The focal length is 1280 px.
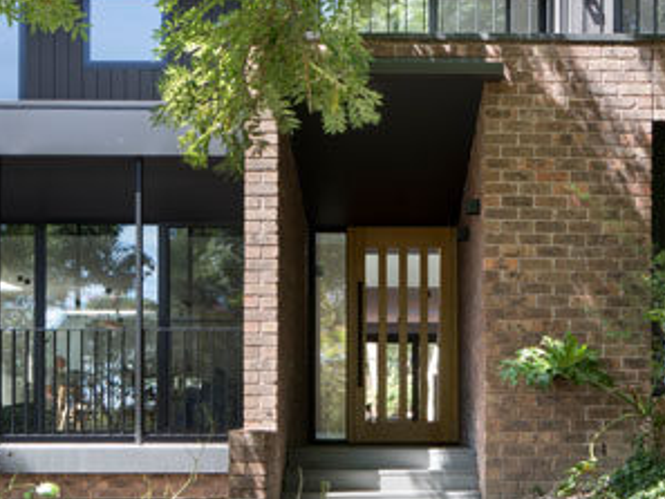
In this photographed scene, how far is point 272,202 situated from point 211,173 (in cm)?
173

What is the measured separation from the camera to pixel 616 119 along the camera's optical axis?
33.1ft

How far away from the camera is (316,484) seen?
11412 mm

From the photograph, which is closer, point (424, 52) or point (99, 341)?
point (424, 52)

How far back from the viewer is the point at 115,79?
48.2 feet

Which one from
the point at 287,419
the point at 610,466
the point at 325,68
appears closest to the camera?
the point at 325,68

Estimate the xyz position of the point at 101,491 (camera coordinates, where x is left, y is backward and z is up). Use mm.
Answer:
(1818, -10387, -1911)

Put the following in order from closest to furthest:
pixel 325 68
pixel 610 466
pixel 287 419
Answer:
pixel 325 68, pixel 610 466, pixel 287 419

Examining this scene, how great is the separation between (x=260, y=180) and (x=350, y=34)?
104 inches

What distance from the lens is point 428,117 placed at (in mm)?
10845

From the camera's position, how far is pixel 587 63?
10.1 meters

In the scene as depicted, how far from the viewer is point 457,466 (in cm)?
1164

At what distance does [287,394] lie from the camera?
11.7 m

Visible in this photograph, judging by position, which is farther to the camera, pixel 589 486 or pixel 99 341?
pixel 99 341

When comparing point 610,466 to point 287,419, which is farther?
point 287,419

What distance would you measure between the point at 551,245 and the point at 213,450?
3090 mm

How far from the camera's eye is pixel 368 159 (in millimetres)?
11859

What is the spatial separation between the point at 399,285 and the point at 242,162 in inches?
226

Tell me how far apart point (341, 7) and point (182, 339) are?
5282 mm

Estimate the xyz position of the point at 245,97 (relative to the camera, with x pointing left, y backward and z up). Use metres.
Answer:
(0.55, -8.12, 0.97)

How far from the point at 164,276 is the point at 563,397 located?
516cm

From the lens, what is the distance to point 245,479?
9.78 m

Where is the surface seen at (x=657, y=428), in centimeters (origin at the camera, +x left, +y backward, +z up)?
(-241, -942, -132)
